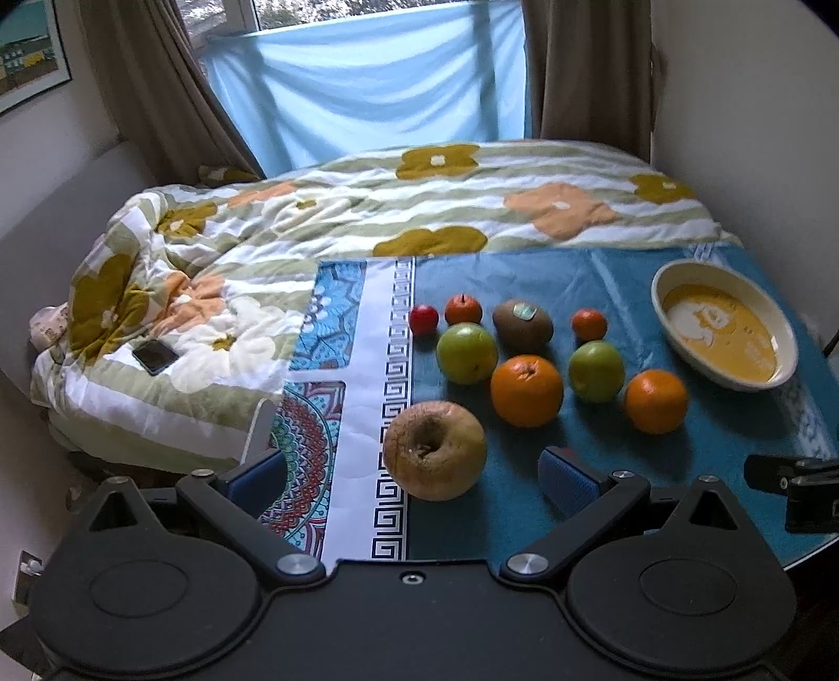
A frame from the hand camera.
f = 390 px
Dragging both straight at the camera, does the wrinkled yellow apple reach it after the dark phone? -> No.
A vertical line starts at the photo's centre and slides sideways. To reach a side edge without ever crossing the empty cream bowl located at column 727, row 294, which way should it slide, right or left? -> Left.
Measuring how far the wrinkled yellow apple is from the dark phone, with the tape's end hooked on the dark phone, which way does the tape run across the photo: right or left? -> Right.
Trimming a strip off just one side edge, which side, left or right, would you crop to cut out the dark phone but keep the wrinkled yellow apple? -> Left.
